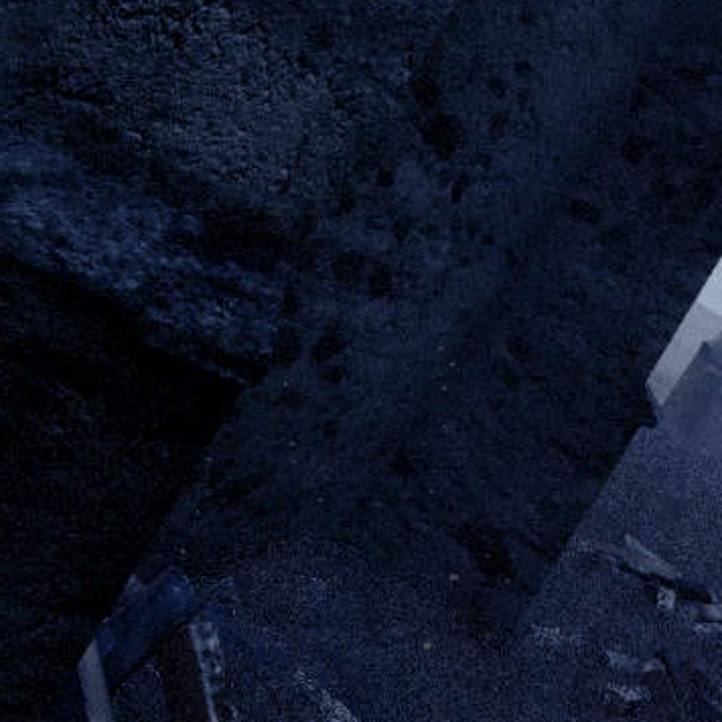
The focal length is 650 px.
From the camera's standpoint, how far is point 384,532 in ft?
15.3

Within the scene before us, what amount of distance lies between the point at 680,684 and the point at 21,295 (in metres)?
5.56

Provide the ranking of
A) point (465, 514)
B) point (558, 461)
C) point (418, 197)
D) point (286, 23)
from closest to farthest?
point (286, 23)
point (418, 197)
point (558, 461)
point (465, 514)

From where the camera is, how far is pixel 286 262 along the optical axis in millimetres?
1504

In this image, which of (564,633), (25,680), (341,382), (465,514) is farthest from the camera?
(564,633)

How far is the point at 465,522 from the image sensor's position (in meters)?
4.42

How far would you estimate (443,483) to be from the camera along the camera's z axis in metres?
4.46

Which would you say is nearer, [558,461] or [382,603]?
[558,461]

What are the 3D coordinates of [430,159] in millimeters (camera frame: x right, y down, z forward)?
(344, -981, 3031)

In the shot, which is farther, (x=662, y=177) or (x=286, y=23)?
(x=662, y=177)

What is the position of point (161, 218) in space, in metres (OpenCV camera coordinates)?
(-0.39, -0.30, 1.36)

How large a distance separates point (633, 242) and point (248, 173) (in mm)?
3117

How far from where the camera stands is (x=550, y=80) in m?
3.21

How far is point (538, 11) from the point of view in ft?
9.35

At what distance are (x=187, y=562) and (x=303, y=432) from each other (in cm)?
87

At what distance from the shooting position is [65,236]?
1.23 metres

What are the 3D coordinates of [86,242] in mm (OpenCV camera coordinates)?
(-486, -223, 1249)

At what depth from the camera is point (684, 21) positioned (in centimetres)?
353

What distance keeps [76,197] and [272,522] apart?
306 centimetres

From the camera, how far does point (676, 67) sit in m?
3.58

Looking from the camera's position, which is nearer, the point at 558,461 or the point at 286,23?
the point at 286,23

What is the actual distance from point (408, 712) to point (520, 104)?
11.0ft

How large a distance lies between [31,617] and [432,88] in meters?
2.33
